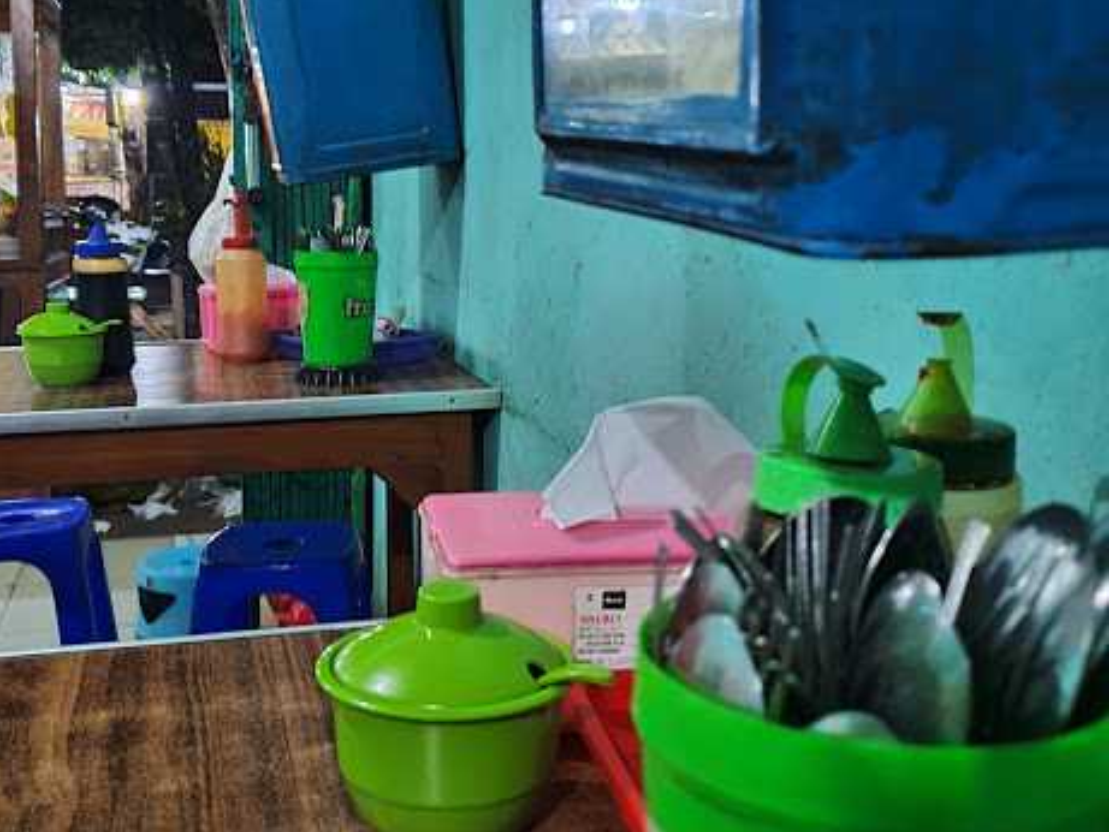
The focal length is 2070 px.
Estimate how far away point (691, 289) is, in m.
1.352
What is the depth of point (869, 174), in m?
0.716
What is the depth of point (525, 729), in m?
0.914
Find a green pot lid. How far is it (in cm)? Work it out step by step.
Pixel: (446, 662)
Edge pixels: (321, 662), (602, 672)
Apparent size = √((602 - 321)² + (672 - 662)²) = 281 px
Actual size ≈ 12.5 cm
Distance = focal length · actual size / apparent size = 2070 · 12.5 / 281 = 92.1 cm
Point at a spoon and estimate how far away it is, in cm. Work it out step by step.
Pixel: (1030, 624)
Edge pixels: (1009, 739), (1052, 506)
Apparent size = √((1052 - 1009)² + (739 - 506)²) = 237 px
Actual size ≈ 8.3 cm
Distance = focal length · actual size / apparent size = 2070 · 8.3 / 237 = 72.5 cm
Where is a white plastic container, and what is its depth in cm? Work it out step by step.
Pixel: (552, 568)
Edge pixels: (422, 527), (674, 587)
Apparent size = √((674 - 422)² + (587 - 527)²) = 259 px
Actual size ≈ 13.5 cm
Distance = focal length · actual size / apparent size = 2070 · 13.5 / 259 = 107.9 cm
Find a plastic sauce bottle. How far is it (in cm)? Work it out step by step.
Pixel: (961, 436)
Edge pixels: (924, 313), (994, 537)
Apparent size = √((994 - 924)² + (537 - 313)²) = 235 px
Actual size ≈ 10.1 cm
Distance = focal length · actual size / apparent size = 2070 · 10.1 / 235 = 89.0 cm
